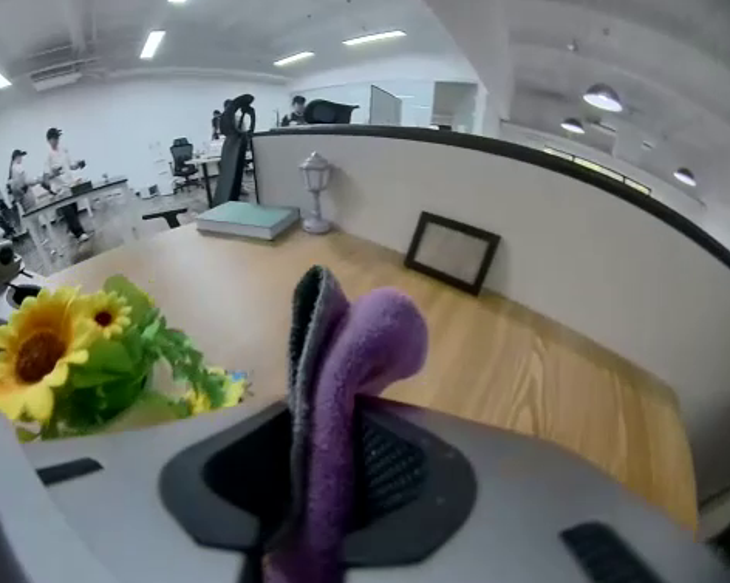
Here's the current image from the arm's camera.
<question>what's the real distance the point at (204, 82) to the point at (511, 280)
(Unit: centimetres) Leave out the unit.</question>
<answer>632.5</answer>
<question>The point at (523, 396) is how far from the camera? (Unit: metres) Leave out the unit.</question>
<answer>0.255</answer>
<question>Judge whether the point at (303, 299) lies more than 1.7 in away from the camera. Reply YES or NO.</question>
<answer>YES</answer>
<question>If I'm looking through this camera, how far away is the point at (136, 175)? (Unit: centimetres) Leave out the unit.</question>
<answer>284.3</answer>
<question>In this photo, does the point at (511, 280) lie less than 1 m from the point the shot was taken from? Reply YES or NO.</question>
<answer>YES</answer>
